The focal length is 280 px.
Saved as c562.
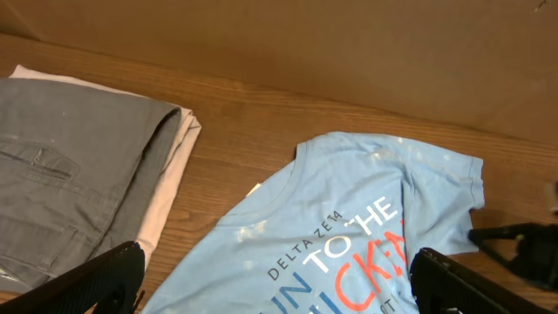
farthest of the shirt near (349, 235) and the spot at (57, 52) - The spot at (57, 52)
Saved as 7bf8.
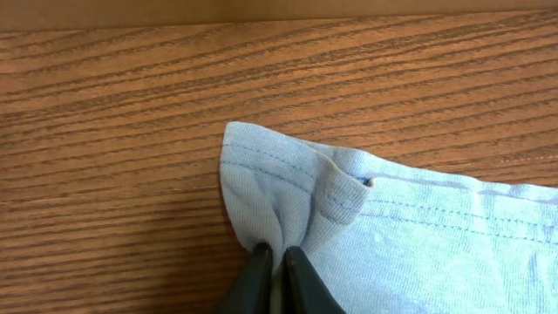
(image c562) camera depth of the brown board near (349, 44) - 40.2 cm
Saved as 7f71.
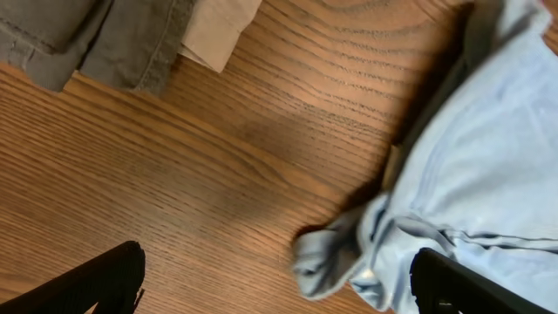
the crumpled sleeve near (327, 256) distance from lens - 21.0 cm
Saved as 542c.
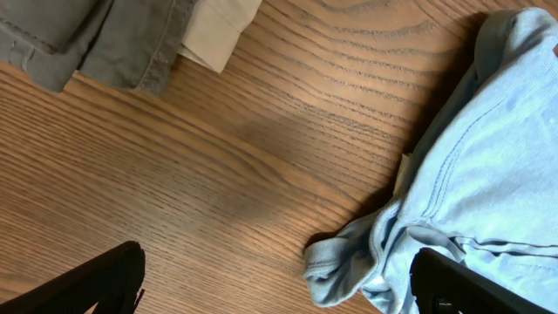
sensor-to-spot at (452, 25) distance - 17.7 cm
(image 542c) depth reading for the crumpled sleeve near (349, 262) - 20.3 cm
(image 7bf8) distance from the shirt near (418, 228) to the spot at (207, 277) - 8.1 cm
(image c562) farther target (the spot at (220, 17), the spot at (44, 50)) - The spot at (44, 50)
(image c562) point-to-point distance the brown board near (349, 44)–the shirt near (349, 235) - 27.6 cm
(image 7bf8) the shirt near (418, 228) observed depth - 10.8 cm
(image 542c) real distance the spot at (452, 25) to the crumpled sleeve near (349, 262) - 17.2 cm
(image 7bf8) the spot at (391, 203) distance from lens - 11.0 cm
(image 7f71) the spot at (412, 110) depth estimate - 18.9 cm
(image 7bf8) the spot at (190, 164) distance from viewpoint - 11.4 cm
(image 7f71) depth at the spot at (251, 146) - 18.8 cm
